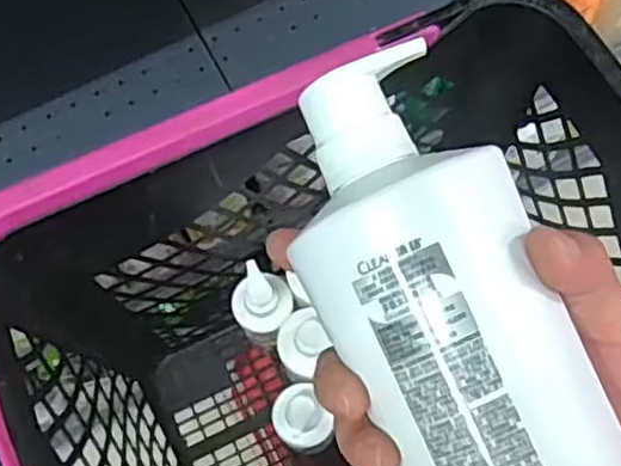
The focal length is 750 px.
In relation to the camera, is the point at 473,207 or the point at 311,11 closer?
the point at 473,207

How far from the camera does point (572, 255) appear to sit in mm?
251

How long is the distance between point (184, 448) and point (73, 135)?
0.439m

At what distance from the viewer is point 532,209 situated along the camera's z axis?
0.802 meters

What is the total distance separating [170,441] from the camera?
926 millimetres

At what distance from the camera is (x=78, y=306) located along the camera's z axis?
737mm

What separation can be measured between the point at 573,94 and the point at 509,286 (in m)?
0.437

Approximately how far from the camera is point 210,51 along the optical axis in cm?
74.8

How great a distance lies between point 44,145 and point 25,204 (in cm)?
15.5

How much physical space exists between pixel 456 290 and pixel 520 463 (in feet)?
0.200

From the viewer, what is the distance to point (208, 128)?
601 mm

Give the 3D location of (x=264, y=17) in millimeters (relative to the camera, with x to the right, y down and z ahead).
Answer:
(-44, -214, 762)

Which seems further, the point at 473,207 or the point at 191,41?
the point at 191,41

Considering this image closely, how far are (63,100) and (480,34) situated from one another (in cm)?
39.6

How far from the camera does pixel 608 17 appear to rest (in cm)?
103.8

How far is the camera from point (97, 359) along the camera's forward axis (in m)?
0.805

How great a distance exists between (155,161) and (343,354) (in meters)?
0.367

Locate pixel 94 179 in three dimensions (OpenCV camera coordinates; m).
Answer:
(-0.169, -0.041, 0.601)

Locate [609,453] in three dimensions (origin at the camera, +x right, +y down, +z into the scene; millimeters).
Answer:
(109, 80, 262)

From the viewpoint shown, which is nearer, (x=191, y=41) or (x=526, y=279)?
(x=526, y=279)

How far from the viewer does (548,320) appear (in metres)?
0.265
